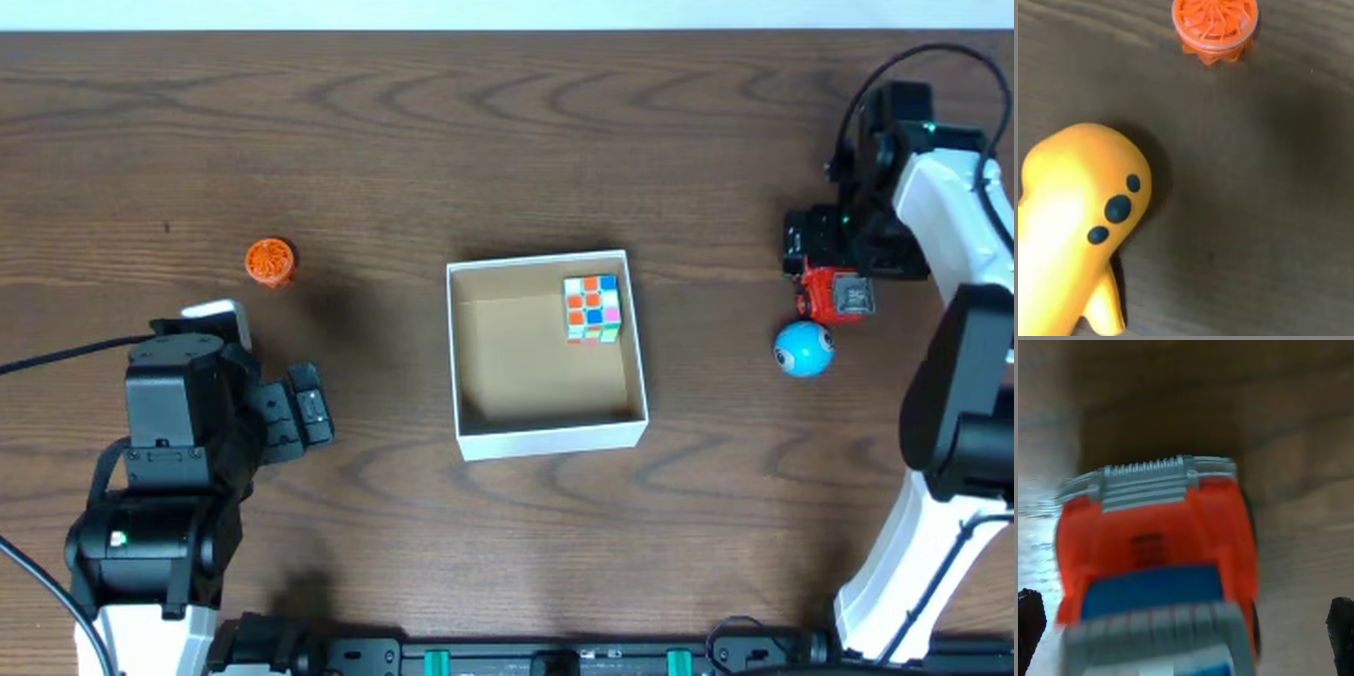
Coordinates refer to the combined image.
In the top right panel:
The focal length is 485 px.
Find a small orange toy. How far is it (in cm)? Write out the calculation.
Location: (1213, 15)
Endpoints: (1173, 19), (1258, 19)
Span in pixels = 1258 - 1173 = 85 px
Actual span ~ 5.0 cm
Depth = focal length * actual span / span in pixels = 485 * 5.0 / 85 = 28.5 cm
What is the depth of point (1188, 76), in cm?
30.4
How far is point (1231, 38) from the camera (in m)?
0.286
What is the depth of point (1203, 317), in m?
0.271
